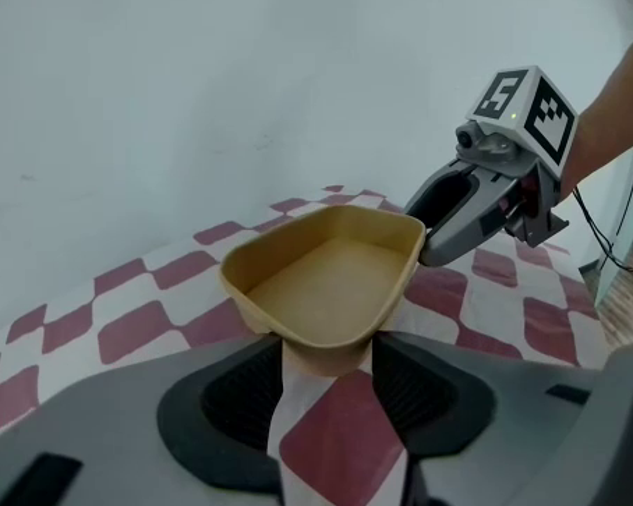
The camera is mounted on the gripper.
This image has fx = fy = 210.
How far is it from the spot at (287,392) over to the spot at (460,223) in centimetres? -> About 18.8 cm.
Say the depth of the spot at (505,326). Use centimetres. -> About 16.8 cm.
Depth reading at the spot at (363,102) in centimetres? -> About 50.3 cm.
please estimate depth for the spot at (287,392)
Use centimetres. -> About 14.7 cm.
